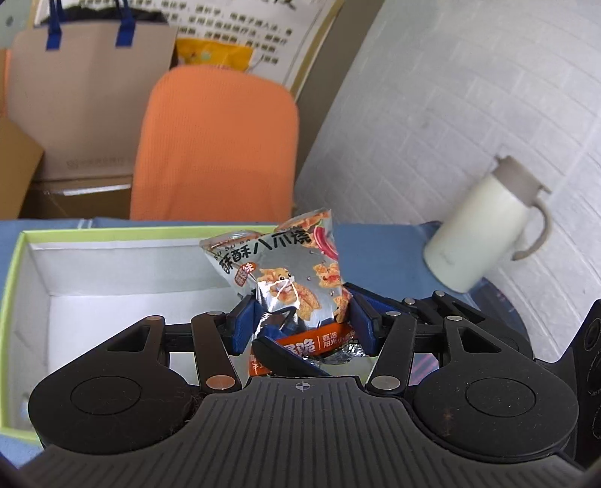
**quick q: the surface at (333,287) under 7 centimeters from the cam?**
No.

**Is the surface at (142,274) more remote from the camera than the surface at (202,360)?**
Yes.

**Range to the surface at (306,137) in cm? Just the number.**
104.6

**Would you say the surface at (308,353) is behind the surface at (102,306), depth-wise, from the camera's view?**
No.

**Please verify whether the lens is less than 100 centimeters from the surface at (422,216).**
Yes.

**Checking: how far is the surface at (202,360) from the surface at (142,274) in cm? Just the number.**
19.4

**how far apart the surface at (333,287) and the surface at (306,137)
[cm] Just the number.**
98.4

